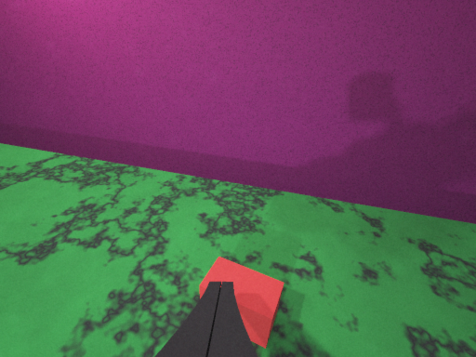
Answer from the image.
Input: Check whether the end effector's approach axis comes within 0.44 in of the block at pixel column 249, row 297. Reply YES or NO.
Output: NO
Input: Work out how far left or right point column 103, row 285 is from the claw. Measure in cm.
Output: Left by 10.8 cm
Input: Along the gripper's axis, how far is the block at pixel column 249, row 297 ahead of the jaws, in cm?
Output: 2.0 cm
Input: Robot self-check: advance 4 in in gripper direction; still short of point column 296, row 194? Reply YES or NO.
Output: YES
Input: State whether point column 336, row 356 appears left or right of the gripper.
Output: Right
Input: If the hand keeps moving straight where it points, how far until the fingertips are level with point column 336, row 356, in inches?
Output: 0.9 in
